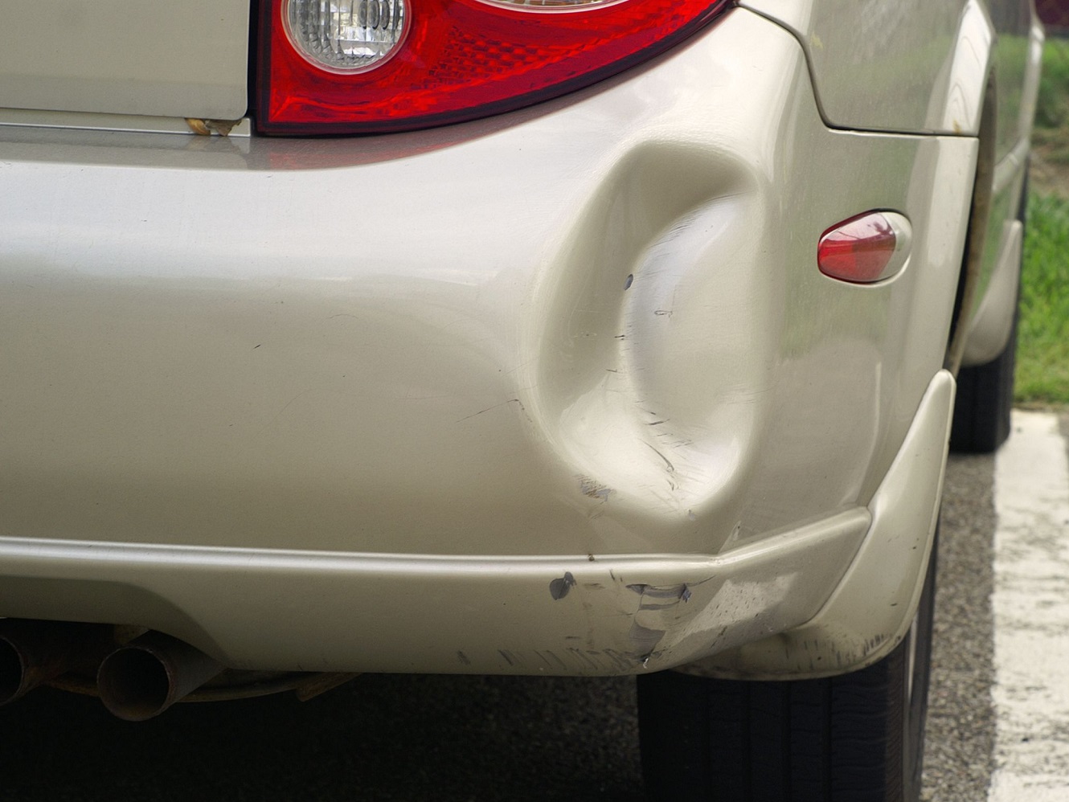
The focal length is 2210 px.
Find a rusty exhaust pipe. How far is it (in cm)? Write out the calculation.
Position in the image: (152, 676)
Opposite edges: (100, 692), (213, 658)
Size in the image = √((213 − 100)² + (692 − 658)²) = 118 px
Physical size ≈ 7.7 cm
Depth = focal length × physical size ÷ size in the image = 2210 × 7.7 ÷ 118 = 144.2 cm
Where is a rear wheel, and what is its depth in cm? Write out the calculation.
Position in the image: (792, 750)
Opposite edges: (644, 779), (922, 726)
Size in the image = √((922 − 644)² + (779 − 726)²) = 283 px
Physical size ≈ 21.5 cm
Depth = focal length × physical size ÷ size in the image = 2210 × 21.5 ÷ 283 = 167.9 cm
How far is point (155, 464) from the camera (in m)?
1.289
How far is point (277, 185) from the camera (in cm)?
129.3
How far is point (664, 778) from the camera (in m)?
1.715
